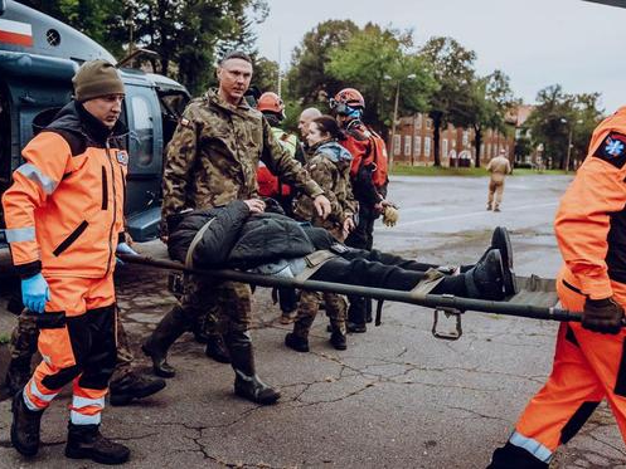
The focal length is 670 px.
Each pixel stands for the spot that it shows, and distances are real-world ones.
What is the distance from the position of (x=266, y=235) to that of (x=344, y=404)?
1.34 metres

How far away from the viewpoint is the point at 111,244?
3.44 metres

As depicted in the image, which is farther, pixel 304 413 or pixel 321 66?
pixel 321 66

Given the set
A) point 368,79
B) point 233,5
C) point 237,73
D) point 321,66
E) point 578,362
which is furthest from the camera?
point 321,66

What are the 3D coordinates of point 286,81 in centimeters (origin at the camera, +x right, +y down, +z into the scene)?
(-247, -1439, 6277)

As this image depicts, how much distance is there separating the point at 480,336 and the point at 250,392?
8.29 ft

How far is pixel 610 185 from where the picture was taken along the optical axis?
8.36 ft

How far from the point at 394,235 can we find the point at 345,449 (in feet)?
29.6

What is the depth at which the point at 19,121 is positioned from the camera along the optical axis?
6.54 metres

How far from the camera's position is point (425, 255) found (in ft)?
33.4

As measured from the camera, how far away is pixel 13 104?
6.53 metres

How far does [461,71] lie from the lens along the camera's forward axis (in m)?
65.1

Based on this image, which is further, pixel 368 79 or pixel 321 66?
pixel 321 66

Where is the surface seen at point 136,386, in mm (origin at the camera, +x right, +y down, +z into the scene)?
(-1100, 951, 4189)

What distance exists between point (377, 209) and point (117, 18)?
30496 mm

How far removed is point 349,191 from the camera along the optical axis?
5900 mm

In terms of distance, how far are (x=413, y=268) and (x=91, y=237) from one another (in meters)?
1.63

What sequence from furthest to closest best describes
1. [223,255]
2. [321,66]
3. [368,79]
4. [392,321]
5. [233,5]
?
[321,66] → [368,79] → [233,5] → [392,321] → [223,255]

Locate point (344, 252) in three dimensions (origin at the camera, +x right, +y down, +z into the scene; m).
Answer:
(0.18, 0.10, 3.81)

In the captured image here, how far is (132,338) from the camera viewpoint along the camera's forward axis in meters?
5.62

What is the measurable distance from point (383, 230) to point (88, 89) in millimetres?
10115

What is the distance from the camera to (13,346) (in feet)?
13.5
